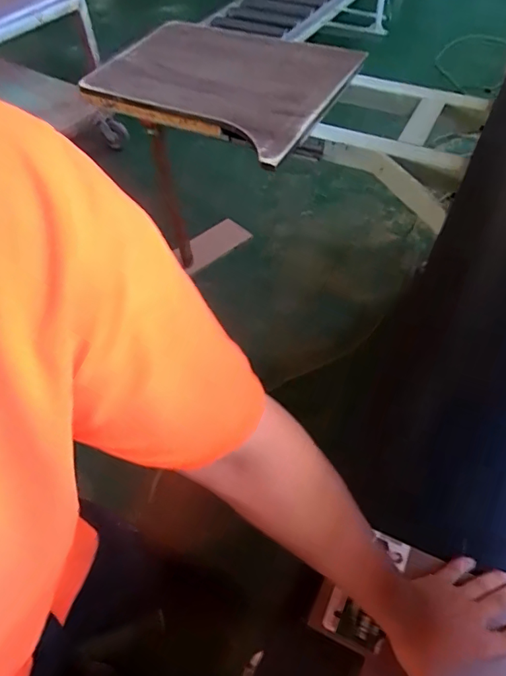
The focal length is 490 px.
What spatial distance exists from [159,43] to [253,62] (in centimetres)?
27.2

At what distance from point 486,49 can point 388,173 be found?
6.085 feet

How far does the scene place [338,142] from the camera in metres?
1.094

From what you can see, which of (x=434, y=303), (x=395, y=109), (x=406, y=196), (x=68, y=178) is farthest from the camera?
(x=434, y=303)

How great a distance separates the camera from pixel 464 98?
3.814 feet

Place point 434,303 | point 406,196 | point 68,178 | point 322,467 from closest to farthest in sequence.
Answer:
point 68,178, point 322,467, point 406,196, point 434,303

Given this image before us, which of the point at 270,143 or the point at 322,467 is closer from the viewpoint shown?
the point at 322,467

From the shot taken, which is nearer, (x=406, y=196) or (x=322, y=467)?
(x=322, y=467)

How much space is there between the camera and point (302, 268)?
1975 mm

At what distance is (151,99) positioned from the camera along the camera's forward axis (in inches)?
45.08

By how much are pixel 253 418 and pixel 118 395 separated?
0.361 feet

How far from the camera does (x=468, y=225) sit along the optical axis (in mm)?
1327

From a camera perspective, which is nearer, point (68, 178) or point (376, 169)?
point (68, 178)

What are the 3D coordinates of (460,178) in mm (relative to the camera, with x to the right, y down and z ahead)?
(427, -329, 1015)

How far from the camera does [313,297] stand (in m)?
1.920

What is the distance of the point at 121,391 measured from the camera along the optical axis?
0.256 meters

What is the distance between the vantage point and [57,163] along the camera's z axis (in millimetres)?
210

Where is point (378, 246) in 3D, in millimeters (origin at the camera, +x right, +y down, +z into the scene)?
(521, -379, 2037)

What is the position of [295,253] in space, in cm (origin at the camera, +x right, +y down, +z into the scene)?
(17.3, -34.5, 199.9)

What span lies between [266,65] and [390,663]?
1.218m

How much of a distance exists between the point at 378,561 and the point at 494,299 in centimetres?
110.2

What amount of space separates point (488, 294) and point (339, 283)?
2.014 feet

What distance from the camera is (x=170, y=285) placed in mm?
275
